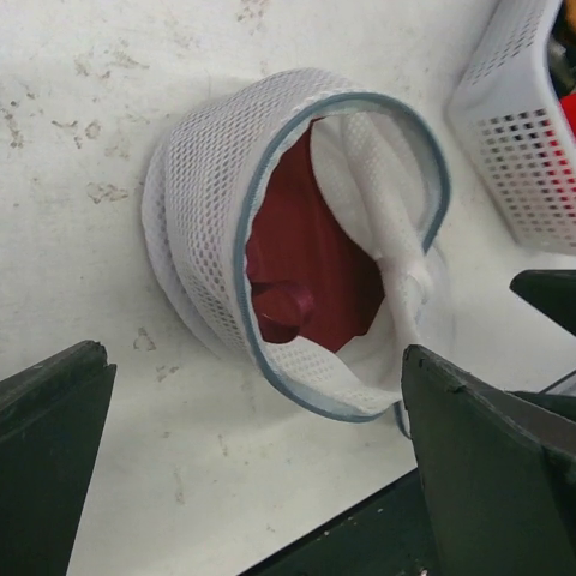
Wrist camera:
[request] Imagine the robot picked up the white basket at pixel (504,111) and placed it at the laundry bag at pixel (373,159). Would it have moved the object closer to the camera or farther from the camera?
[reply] closer
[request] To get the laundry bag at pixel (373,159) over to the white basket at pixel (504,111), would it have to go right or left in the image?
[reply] right
